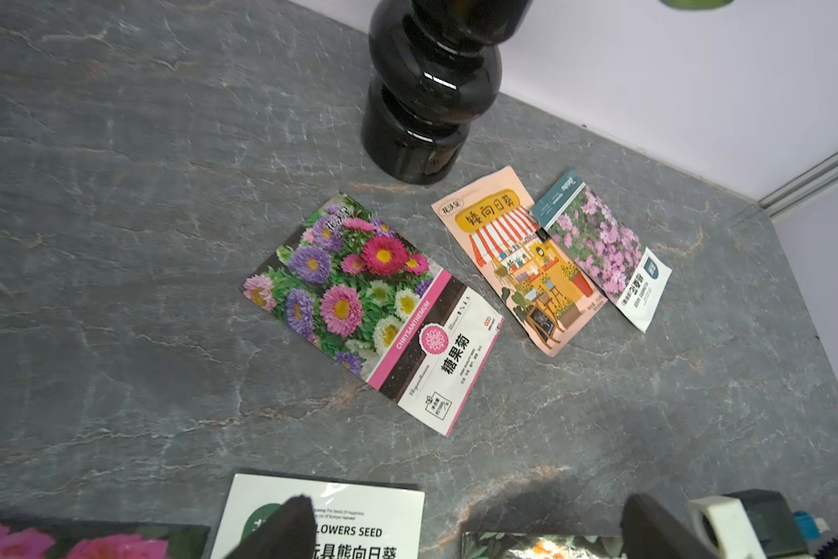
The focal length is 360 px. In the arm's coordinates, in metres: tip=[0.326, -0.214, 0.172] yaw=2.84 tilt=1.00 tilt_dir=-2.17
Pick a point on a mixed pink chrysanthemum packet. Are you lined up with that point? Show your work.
Mixed pink chrysanthemum packet: pixel (373, 308)
Where the gripper would land if it went straight down: (358, 510)
Gap right in the picture ≈ -0.006 m, after correcting for the viewing angle (in raw pixels, the point is right of the landing spot)
Gap up in the picture ≈ 0.129 m
Picture right, in the arm's axes = (cos(yaw), sin(yaw)) = (cos(2.84), sin(2.84)) = (-0.955, 0.297)
Picture up, in the arm's axes = (-sin(yaw), cos(yaw)) = (-0.297, -0.955)
Move = gap right × picture right + gap up × picture up = -0.006 × (-0.955, 0.297) + 0.129 × (-0.297, -0.955) = (-0.033, -0.125) m
Target = tip + move = (0.326, -0.214) + (-0.033, -0.125) = (0.293, -0.339) m
Length of the move = √((-0.033)² + (-0.125)²) = 0.129 m
Lined up (within 0.02 m)? 0.129 ≥ 0.02, so no
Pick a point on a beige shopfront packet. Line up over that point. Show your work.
Beige shopfront packet: pixel (521, 264)
Where the gripper would land if it went straight down: (358, 510)
Gap right in the picture ≈ 0.128 m
Gap up in the picture ≈ 0.197 m
Picture right, in the arm's axes = (cos(yaw), sin(yaw)) = (cos(2.84), sin(2.84)) = (-0.955, 0.297)
Picture up, in the arm's axes = (-sin(yaw), cos(yaw)) = (-0.297, -0.955)
Move = gap right × picture right + gap up × picture up = 0.128 × (-0.955, 0.297) + 0.197 × (-0.297, -0.955) = (-0.181, -0.150) m
Target = tip + move = (0.326, -0.214) + (-0.181, -0.150) = (0.145, -0.364) m
Length of the move = √((-0.181)² + (-0.150)²) = 0.235 m
Lined up before the move (within 0.02 m)? 0.235 ≥ 0.02, so no
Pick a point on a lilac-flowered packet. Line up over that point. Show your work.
Lilac-flowered packet: pixel (604, 248)
Where the gripper would land if it went straight down: (358, 510)
Gap right in the picture ≈ 0.237 m
Gap up in the picture ≈ 0.244 m
Picture right, in the arm's axes = (cos(yaw), sin(yaw)) = (cos(2.84), sin(2.84)) = (-0.955, 0.297)
Picture up, in the arm's axes = (-sin(yaw), cos(yaw)) = (-0.297, -0.955)
Move = gap right × picture right + gap up × picture up = 0.237 × (-0.955, 0.297) + 0.244 × (-0.297, -0.955) = (-0.299, -0.163) m
Target = tip + move = (0.326, -0.214) + (-0.299, -0.163) = (0.027, -0.377) m
Length of the move = √((-0.299)² + (-0.163)²) = 0.341 m
Lined up before the move (within 0.02 m)? 0.341 ≥ 0.02, so no
